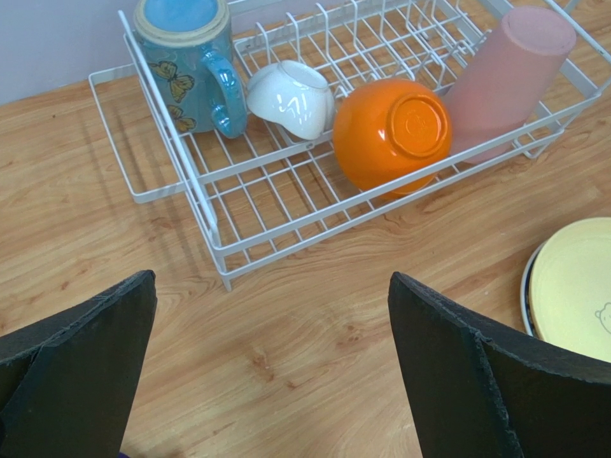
To move the blue mug near column 181, row 26 off the picture by the shortest route, should it be slid left or right? -> left
If the blue mug near column 181, row 26 and the pink tumbler near column 495, row 94 were accidentally swapped, on which side of the blue mug near column 181, row 26 would the pink tumbler near column 495, row 94 then be, left or right? -> left
